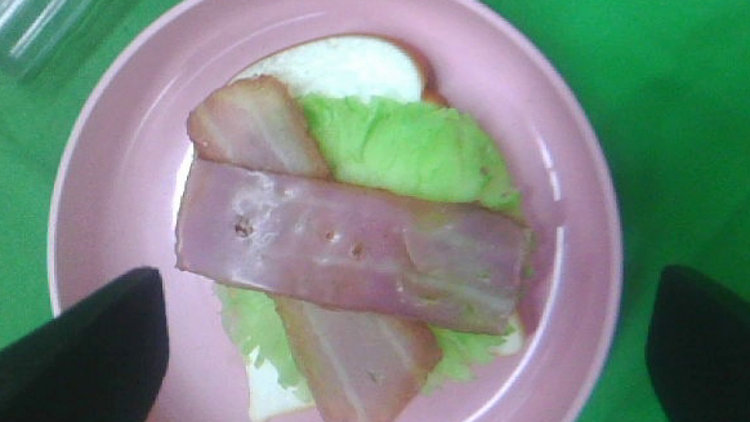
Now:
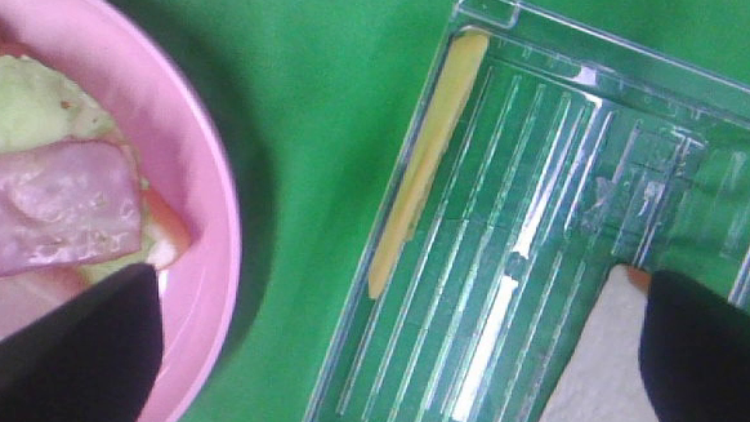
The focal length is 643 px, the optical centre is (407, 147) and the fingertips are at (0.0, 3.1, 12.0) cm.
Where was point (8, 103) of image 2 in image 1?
[435, 154]
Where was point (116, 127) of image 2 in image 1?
[520, 207]
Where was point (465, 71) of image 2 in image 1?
out of view
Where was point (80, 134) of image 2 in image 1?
[486, 203]
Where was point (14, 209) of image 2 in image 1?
[405, 253]
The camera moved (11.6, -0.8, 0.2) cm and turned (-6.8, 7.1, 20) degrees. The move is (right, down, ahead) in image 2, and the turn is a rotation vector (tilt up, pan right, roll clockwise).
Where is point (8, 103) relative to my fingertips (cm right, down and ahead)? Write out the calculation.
Same point in image 1: (435, 154)
Lens distortion: small
With the camera's turn undone = (435, 154) rotated by (6.8, -7.1, -20) degrees = (344, 83)
Parallax in x = 344 − 8 = 336 px
Pixels from centre = 344 − 407 = -63 px
Depth = (focal length × move right − pixels from centre × move ahead) ÷ parallax = (643 × 11.6 − (-63) × 0.2) ÷ 336 = (7458.8 − (-12.6)) ÷ 336 = 7471.4 ÷ 336 = 22.2 cm
Right of the camera ≈ -13.6 cm
Down from the camera ≈ -1.5 cm
Offset = (right, down, depth) − fingertips = (-13.6, -1.5, 22.2) − (0.0, 3.1, 12.0) = (-13.6, -4.6, 10.2) cm
Is that point where the fingertips would close? no
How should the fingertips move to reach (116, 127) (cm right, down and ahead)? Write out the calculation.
Same point in image 1: (520, 207)
Lens distortion: small
With the camera's turn undone = (520, 207) rotated by (6.8, -7.1, -20) degrees = (441, 104)
Parallax in x = 441 − 116 = 325 px
Pixels from centre = 441 − 407 = 34 px
Depth = (focal length × move right − pixels from centre × move ahead) ÷ parallax = (643 × 11.6 − 34 × 0.2) ÷ 325 = (7458.8 − 6.8) ÷ 325 = 7452 ÷ 325 = 22.9 cm
Right of the camera = (x − centre x) × depth ÷ focal length = (116 − 407) × 22.9 ÷ 643 = -10.4 cm
Down from the camera = (y − centre y) × depth ÷ focal length = (127 − 147) × 22.9 ÷ 643 = -0.7 cm
Offset = (right, down, depth) − fingertips = (-10.4, -0.7, 22.9) − (0.0, 3.1, 12.0) = (-10.4, -3.8, 10.9) cm
Is that point where the fingertips would close? no
